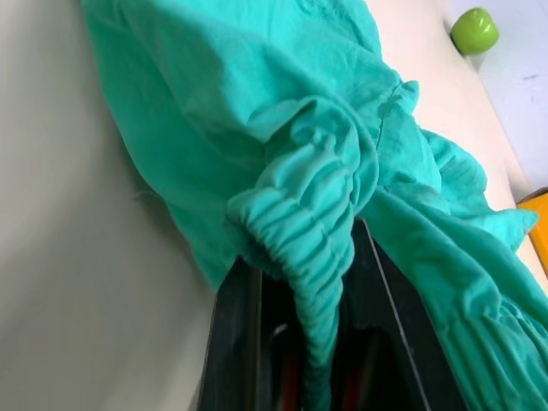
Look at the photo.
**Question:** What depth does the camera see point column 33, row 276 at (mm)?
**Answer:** 107 millimetres

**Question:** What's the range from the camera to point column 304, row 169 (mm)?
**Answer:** 64 millimetres

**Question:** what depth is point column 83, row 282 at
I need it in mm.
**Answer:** 114 millimetres

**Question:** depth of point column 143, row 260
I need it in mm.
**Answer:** 129 millimetres

